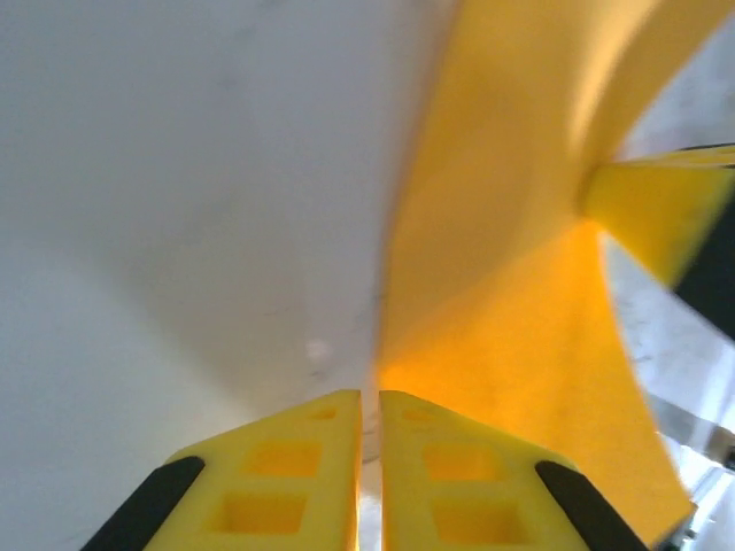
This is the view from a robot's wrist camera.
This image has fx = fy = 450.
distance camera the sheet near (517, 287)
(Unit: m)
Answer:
0.136 meters.
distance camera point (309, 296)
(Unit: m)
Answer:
0.090 meters.
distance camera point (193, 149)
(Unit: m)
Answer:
0.068 meters.
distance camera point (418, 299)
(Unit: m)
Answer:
0.110 meters.
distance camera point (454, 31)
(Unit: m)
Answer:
0.091 meters.
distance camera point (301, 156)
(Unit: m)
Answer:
0.080 meters.
